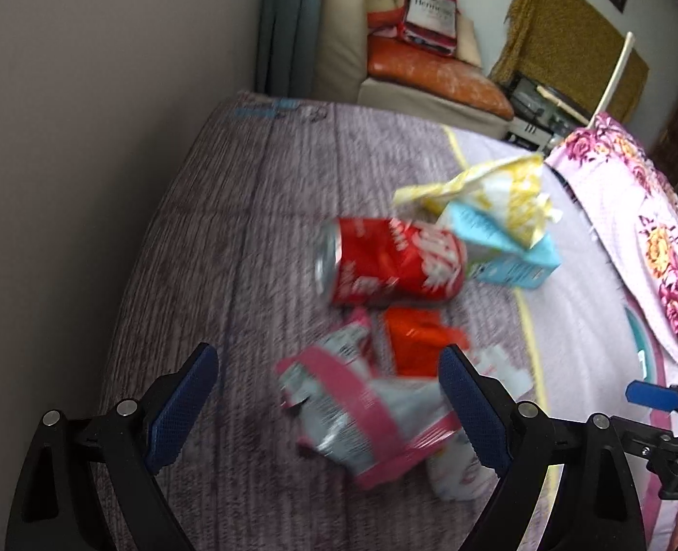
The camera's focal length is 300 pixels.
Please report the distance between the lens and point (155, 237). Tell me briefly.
The distance from the camera to point (155, 237) is 0.206 meters.

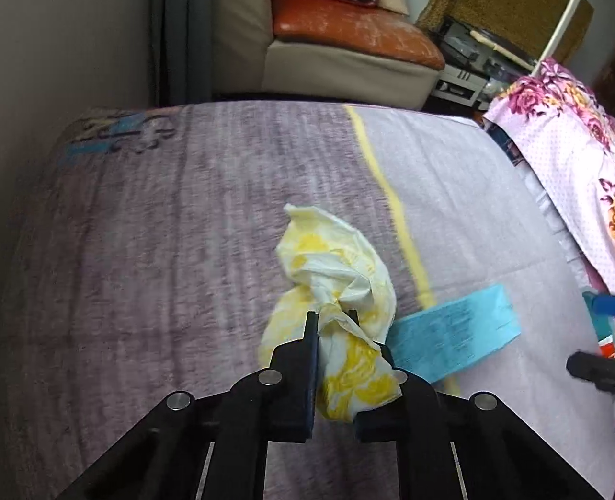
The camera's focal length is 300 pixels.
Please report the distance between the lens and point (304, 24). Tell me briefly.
The distance from the camera to point (304, 24) is 0.703 meters.

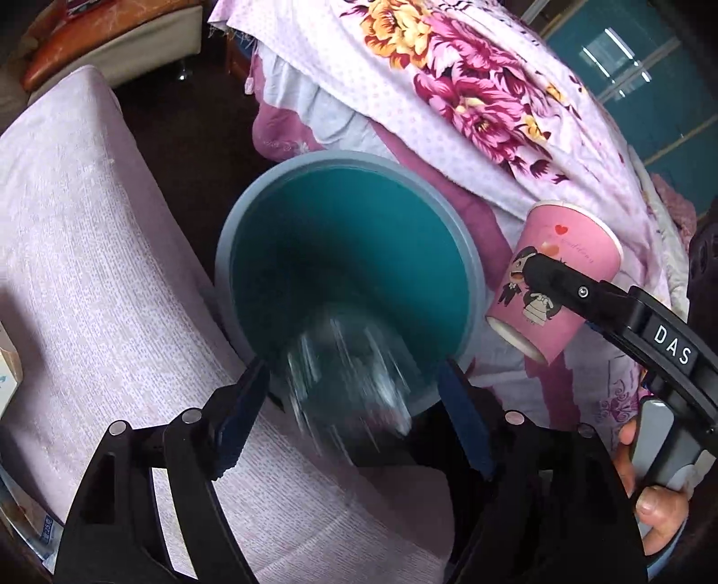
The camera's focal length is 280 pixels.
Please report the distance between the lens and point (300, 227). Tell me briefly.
The distance from the camera to point (300, 227) is 0.290 meters.

